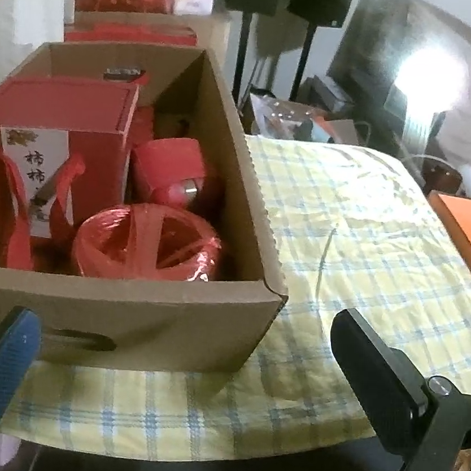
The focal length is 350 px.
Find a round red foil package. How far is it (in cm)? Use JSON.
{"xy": [145, 251], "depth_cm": 20.8}
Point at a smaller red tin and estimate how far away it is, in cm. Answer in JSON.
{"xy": [177, 175], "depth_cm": 27.0}
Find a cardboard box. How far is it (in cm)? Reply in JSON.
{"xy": [52, 316], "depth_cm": 17.0}
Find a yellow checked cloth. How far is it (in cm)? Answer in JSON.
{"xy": [352, 265], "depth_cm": 33.8}
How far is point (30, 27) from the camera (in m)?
0.402
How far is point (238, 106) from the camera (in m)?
1.123
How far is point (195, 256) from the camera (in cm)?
20.6
